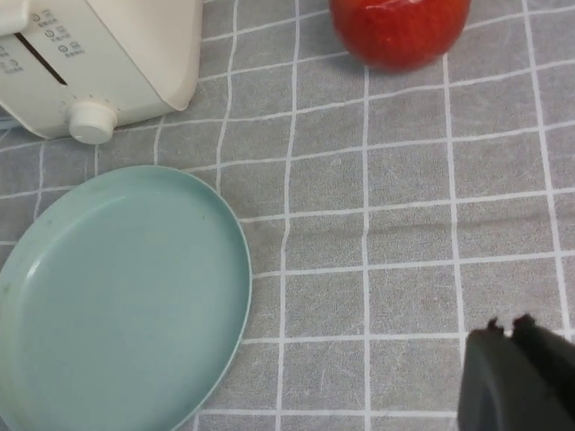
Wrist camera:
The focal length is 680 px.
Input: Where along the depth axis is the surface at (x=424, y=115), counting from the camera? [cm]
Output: 41.9 cm
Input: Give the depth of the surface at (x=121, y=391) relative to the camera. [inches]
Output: 15.9 in
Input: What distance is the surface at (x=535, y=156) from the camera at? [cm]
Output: 38.5 cm
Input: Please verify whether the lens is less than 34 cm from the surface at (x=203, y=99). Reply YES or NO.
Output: NO
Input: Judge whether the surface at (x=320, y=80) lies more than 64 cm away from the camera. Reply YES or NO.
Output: NO
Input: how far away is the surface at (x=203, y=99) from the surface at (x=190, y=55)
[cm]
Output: 3.6 cm
